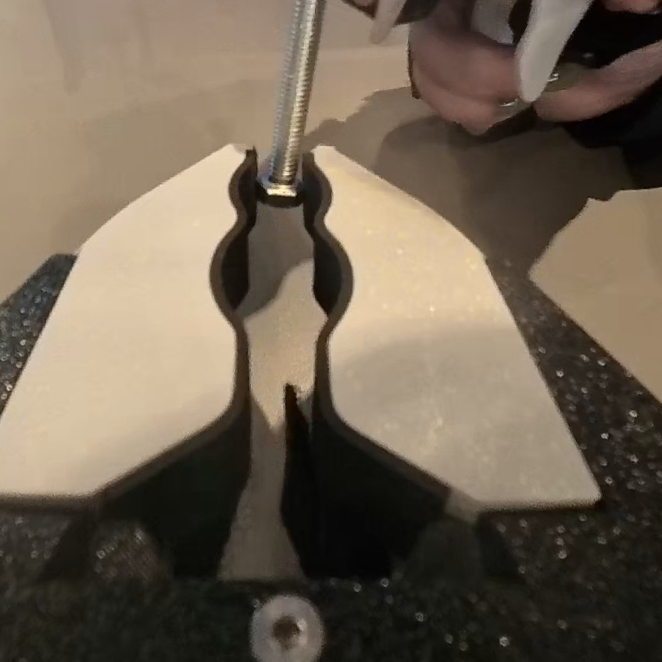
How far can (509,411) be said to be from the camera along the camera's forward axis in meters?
0.08

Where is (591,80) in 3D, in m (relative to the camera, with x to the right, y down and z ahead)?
(0.090, -0.089, 0.213)

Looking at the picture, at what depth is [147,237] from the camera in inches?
3.80

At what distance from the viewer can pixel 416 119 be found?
25.8 centimetres

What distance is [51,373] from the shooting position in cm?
7.7

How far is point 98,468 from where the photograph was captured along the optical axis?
6.9 cm

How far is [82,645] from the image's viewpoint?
54mm

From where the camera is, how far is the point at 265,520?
0.554 feet

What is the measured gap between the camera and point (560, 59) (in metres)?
0.15

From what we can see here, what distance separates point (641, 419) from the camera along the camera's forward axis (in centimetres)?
7.9
